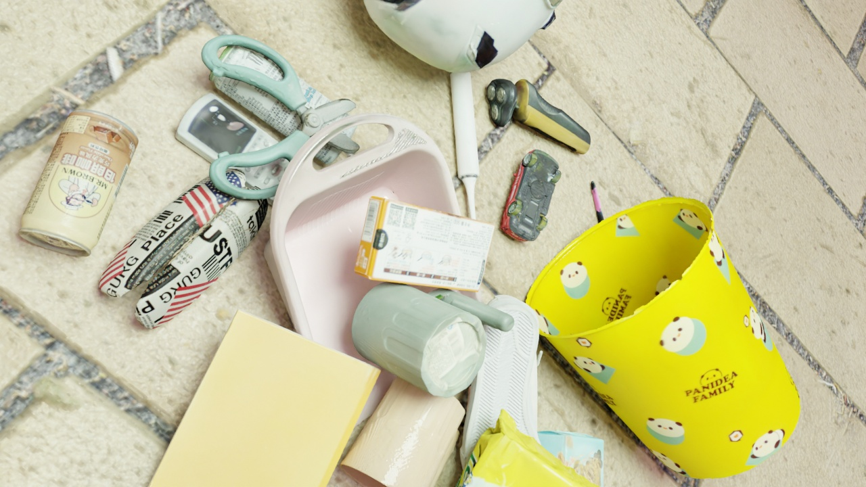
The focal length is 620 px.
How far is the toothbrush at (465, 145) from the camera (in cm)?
75.3
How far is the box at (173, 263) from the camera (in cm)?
56.3
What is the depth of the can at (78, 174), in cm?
52.9
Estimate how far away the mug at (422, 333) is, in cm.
58.7
